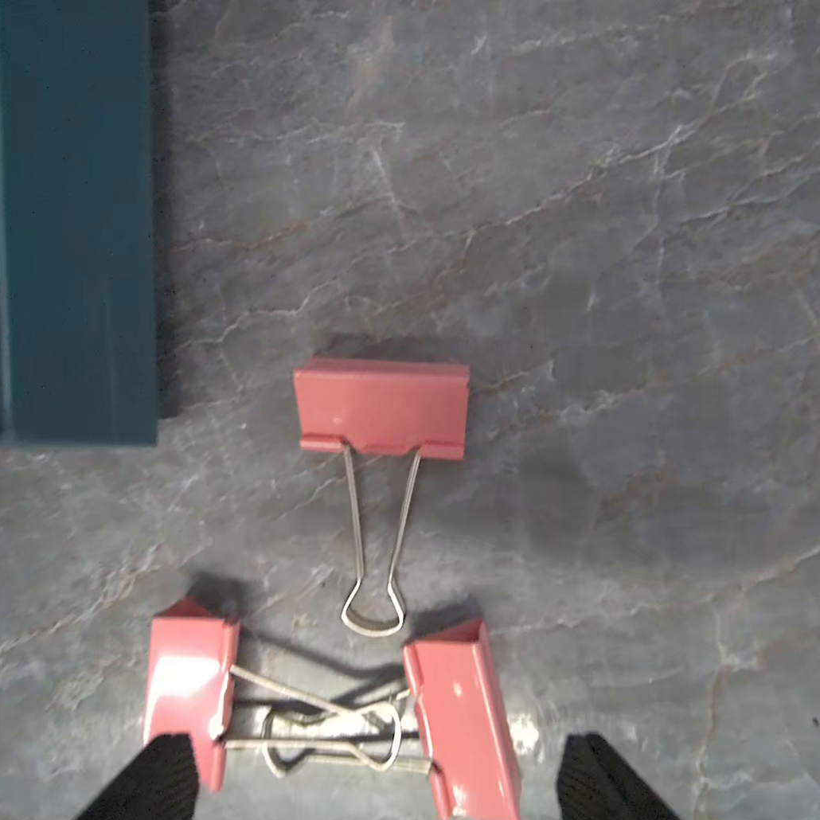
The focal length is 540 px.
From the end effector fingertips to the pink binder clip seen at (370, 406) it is 9.2 cm.
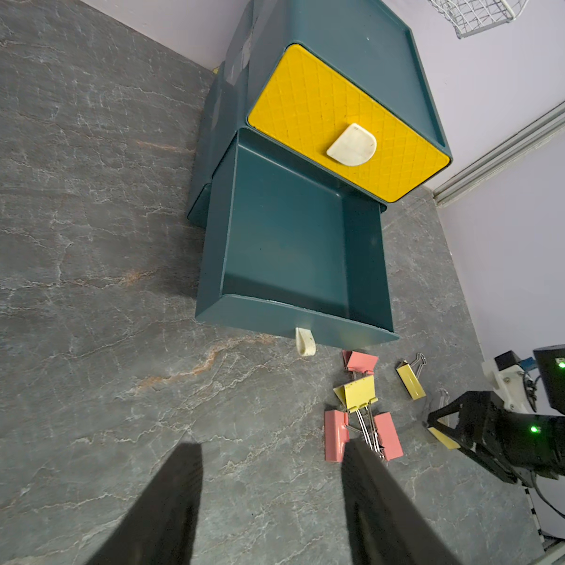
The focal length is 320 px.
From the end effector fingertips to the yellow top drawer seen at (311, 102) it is 24.0 cm.
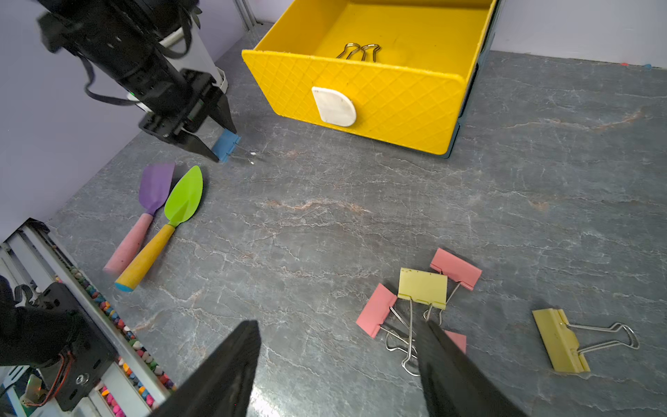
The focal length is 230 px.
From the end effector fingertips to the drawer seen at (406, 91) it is 14.8 cm.
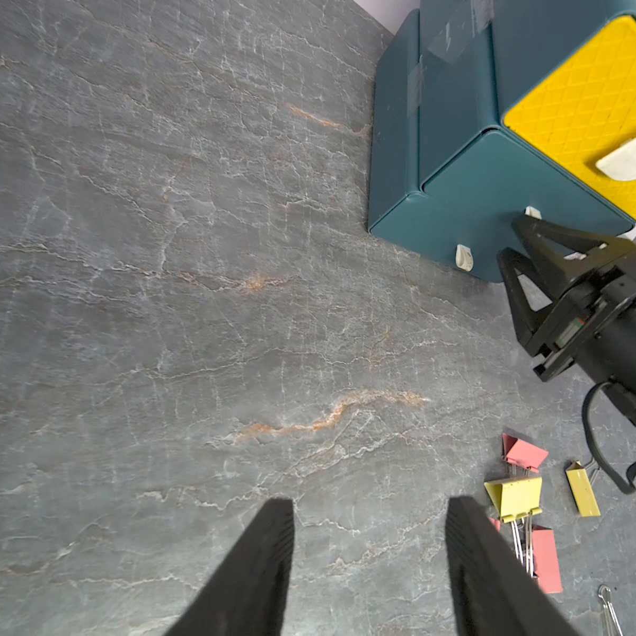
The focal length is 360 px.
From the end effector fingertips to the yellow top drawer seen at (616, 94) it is 23.4 cm.
